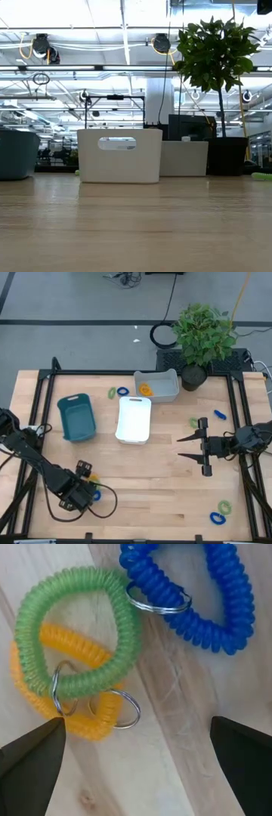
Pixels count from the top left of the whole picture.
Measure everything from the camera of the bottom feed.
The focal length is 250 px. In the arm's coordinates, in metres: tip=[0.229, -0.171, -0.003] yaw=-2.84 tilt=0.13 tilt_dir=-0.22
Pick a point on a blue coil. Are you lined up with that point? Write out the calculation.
Blue coil: at (201, 596)
Where the gripper would land: (135, 725)
Gap right in the picture ≈ 0.023 m
Gap up in the picture ≈ 0.054 m
Picture right, in the arm's axes = (cos(yaw), sin(yaw)) = (cos(-2.84), sin(-2.84)) = (-0.955, -0.297)
Picture up, in the arm's axes = (-sin(yaw), cos(yaw)) = (0.297, -0.955)
Move = gap right * picture right + gap up * picture up = 0.023 * (-0.955, -0.297) + 0.054 * (0.297, -0.955) = (-0.006, -0.058) m
New position = tip + move = (0.229, -0.171) + (-0.006, -0.058) = (0.223, -0.229) m
Length of the move = sqrt((-0.006)^2 + (-0.058)^2) = 0.058 m
Lined up (within 0.02 m)? 0.058 >= 0.02, so no
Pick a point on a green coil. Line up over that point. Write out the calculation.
Green coil: at (77, 630)
Where the gripper would land: (135, 725)
Gap right in the picture ≈ -0.025 m
Gap up in the picture ≈ 0.041 m
Picture right, in the arm's axes = (cos(yaw), sin(yaw)) = (cos(-2.84), sin(-2.84)) = (-0.955, -0.297)
Picture up, in the arm's axes = (-sin(yaw), cos(yaw)) = (0.297, -0.955)
Move = gap right * picture right + gap up * picture up = -0.025 * (-0.955, -0.297) + 0.041 * (0.297, -0.955) = (0.036, -0.032) m
New position = tip + move = (0.229, -0.171) + (0.036, -0.032) = (0.265, -0.203) m
Length of the move = sqrt(0.036^2 + (-0.032)^2) = 0.048 m
Already lined up (within 0.02 m)? 0.048 >= 0.02, so no
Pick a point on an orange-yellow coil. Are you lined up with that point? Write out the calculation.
Orange-yellow coil: at (36, 701)
Where the gripper would land: (135, 725)
Gap right in the picture ≈ -0.043 m
Gap up in the picture ≈ 0.011 m
Picture right, in the arm's axes = (cos(yaw), sin(yaw)) = (cos(-2.84), sin(-2.84)) = (-0.955, -0.297)
Picture up, in the arm's axes = (-sin(yaw), cos(yaw)) = (0.297, -0.955)
Move = gap right * picture right + gap up * picture up = -0.043 * (-0.955, -0.297) + 0.011 * (0.297, -0.955) = (0.044, 0.002) m
New position = tip + move = (0.229, -0.171) + (0.044, 0.002) = (0.273, -0.169) m
Length of the move = sqrt(0.044^2 + 0.002^2) = 0.044 m
Lined up (within 0.02 m)? 0.044 >= 0.02, so no
